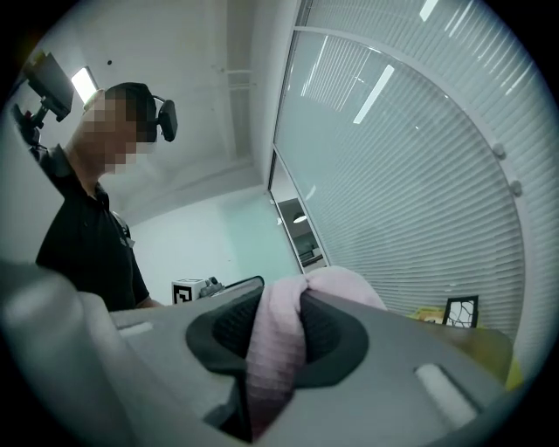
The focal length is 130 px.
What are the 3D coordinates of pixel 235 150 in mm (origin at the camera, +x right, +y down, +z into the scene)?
(-986, -1559, 2581)

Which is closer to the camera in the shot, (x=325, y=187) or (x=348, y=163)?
(x=348, y=163)

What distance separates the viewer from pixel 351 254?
2.644 feet

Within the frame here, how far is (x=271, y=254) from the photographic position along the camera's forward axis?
79.61 inches

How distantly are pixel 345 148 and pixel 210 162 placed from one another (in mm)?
2869

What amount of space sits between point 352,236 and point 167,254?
101.31 inches

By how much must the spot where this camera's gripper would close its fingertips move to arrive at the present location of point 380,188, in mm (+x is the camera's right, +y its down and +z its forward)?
(460, -208, 400)

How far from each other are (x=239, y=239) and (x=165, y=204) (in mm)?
1691

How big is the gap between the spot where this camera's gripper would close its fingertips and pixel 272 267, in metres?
1.965

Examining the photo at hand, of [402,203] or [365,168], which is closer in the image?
[402,203]

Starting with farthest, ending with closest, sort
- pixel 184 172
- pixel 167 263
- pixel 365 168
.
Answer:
pixel 184 172
pixel 167 263
pixel 365 168

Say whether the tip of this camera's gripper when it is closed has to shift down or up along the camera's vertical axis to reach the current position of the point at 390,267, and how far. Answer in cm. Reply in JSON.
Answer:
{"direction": "down", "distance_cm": 17.8}

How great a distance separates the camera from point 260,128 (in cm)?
167.5

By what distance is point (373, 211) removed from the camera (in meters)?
0.577

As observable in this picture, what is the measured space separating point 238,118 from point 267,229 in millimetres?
2158

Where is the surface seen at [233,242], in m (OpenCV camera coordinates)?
(-0.745, 0.319, 2.006)

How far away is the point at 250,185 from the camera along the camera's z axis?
8.058ft

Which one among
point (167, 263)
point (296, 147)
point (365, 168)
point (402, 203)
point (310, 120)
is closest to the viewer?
point (402, 203)

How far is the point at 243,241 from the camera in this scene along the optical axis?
203.2 centimetres

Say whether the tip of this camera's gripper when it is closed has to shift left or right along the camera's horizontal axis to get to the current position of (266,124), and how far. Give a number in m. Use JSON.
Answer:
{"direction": "left", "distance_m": 0.169}

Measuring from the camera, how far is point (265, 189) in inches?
95.25

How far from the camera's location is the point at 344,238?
834mm

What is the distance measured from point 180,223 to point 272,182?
178.0 centimetres

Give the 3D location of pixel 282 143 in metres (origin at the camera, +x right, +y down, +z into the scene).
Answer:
(0.019, -0.824, 1.262)

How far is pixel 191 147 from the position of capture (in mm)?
2159

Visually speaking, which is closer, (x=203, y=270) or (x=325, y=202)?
(x=325, y=202)

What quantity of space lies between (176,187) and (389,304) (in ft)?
11.224
